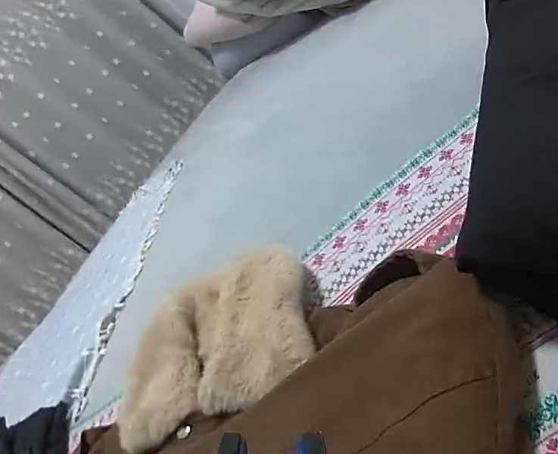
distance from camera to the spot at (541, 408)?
Around 0.216 m
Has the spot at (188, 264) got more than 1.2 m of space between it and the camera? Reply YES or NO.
NO
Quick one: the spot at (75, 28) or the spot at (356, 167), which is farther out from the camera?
The spot at (75, 28)
